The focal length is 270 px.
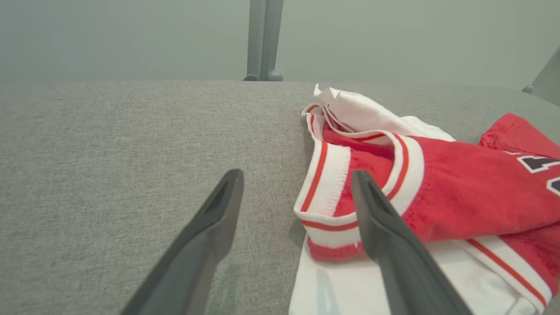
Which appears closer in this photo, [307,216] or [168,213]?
[307,216]

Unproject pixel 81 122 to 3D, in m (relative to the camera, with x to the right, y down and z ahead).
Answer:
(-0.157, -0.028, 0.216)

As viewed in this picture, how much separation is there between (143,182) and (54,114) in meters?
0.118

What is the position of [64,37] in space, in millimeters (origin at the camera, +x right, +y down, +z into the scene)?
(-385, -216, 483)

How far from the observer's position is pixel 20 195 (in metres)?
0.156

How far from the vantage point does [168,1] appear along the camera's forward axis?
1.614 feet

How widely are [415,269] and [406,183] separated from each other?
8.4 cm

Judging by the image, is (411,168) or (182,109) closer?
(411,168)

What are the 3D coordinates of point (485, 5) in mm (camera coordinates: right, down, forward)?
(534, -396, 673)

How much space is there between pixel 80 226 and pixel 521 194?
24.1 centimetres

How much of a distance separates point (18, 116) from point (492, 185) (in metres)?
0.336

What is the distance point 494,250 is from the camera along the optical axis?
5.73 inches

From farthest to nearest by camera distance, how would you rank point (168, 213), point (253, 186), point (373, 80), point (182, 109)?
point (373, 80) > point (182, 109) > point (253, 186) > point (168, 213)

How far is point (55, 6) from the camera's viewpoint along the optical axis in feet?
1.479

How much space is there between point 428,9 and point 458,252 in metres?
0.685

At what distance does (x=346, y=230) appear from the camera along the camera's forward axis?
13.3 centimetres

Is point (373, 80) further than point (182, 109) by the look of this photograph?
Yes

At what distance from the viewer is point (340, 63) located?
68.1 centimetres

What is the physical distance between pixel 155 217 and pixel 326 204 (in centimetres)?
9.8

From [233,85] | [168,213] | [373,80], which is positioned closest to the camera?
[168,213]

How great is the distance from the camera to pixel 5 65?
1.588 feet

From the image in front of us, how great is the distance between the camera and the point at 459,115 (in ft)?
1.086

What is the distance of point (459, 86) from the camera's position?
0.442m
